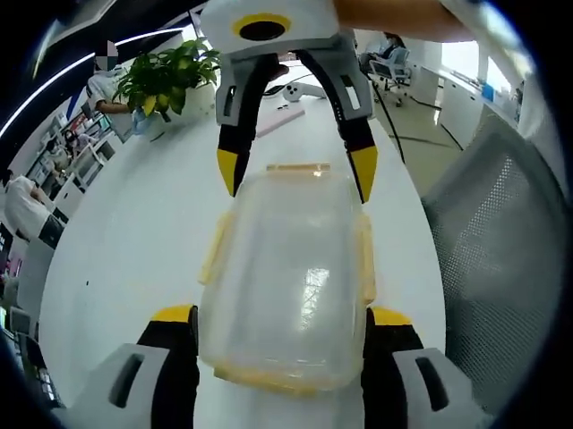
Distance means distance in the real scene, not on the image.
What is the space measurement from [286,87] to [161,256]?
1.762ft

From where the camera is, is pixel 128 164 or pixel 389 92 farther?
pixel 389 92

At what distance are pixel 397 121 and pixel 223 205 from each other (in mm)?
2514

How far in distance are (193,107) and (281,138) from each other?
369 millimetres

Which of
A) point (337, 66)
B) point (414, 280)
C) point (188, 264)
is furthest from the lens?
point (188, 264)

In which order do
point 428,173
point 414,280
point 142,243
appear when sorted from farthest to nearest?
1. point 428,173
2. point 142,243
3. point 414,280

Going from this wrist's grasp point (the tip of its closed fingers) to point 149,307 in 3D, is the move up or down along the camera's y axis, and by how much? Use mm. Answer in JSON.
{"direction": "down", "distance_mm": 63}

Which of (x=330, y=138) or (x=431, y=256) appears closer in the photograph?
(x=431, y=256)

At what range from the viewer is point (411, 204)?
0.704 ft

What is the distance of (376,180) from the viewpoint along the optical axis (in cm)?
24.7

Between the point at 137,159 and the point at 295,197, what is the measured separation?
2.013ft

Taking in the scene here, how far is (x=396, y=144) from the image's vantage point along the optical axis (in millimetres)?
1542

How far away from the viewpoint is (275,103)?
48.1cm

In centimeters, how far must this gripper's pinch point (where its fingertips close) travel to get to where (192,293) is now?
12.6

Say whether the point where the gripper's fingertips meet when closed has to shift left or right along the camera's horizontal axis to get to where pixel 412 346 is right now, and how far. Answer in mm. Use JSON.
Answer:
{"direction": "right", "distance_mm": 59}

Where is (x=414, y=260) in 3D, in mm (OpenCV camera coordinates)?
(144, 44, 172)

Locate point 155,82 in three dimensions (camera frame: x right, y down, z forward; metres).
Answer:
(-0.358, -0.384, 0.325)

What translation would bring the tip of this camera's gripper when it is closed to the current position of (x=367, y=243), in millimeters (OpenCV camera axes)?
(62, -34, 1)

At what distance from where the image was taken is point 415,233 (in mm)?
190

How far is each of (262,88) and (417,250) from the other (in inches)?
8.91

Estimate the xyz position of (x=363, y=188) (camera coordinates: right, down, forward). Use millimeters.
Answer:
(59, -24, 131)

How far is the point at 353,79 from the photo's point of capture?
92 mm

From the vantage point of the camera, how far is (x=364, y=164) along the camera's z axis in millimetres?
120

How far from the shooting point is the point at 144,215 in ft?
0.942

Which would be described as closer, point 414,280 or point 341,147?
point 414,280

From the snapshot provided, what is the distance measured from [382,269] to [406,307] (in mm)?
50

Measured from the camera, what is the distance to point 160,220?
0.886ft
